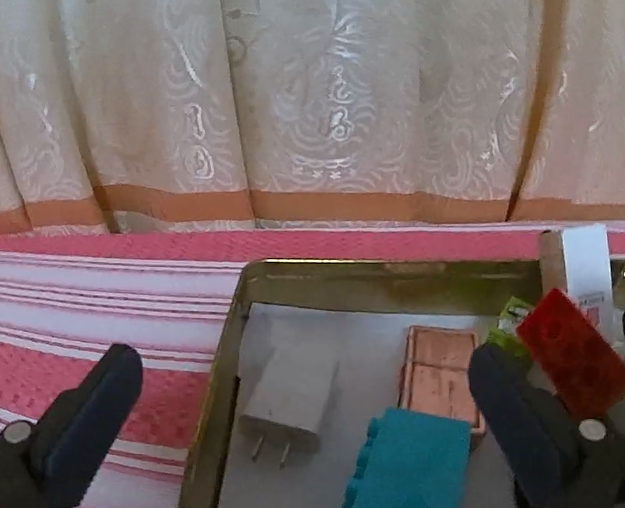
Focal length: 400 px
<question>Tell me how far into the scene the gold metal tray @ <219, 374> sits, measured from the camera.</question>
<answer>Roughly 15.7 cm from the viewpoint.</answer>
<question>How far off is the copper box @ <441, 374> from whoever took this picture?</question>
<answer>Around 18.5 cm.</answer>
<question>Compute the depth of point <312, 207> in camera coordinates.</question>
<answer>Estimated at 36.7 cm.</answer>
<question>Which of the teal brick @ <403, 490> and the red brick @ <573, 361> is at the front, depth-wise?</question>
<answer>The nearer one is the teal brick.</answer>
<question>Find the real distance, not the image one, between the gold metal tray @ <219, 374> and the red brick @ <573, 361>.</question>
<answer>Roughly 15.8 cm.</answer>
<question>what depth is the white charger plug @ <293, 397> at</question>
<answer>Depth: 17.4 cm.</answer>
<question>If I'm looking through this camera, how far away is point <319, 312>?</question>
<answer>Depth: 24.2 cm.</answer>
<question>the camera and point <299, 476> less than 7.1 cm apart? Write 1 for yes and 0 for no.</question>
<answer>0</answer>
